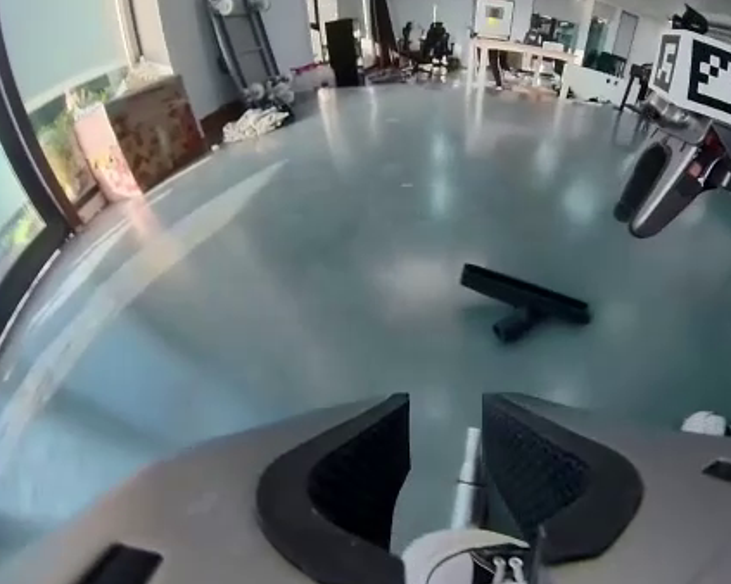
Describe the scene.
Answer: A gripper with two dark, textured fingers points out over a shiny floor in a large room, where a black T-shaped piece like a vacuum cleaner head is lying. Another gripper-like device with a black-and-white marker is at the right edge. Windows and a patterned box are on the left, and a table and other clutter are in the background.
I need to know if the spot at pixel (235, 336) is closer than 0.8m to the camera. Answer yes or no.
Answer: yes
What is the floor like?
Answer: It is a smooth, shiny grey-green floor that reflects the light.
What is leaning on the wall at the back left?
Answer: A grey ladder-like frame is leaning against the wall there.
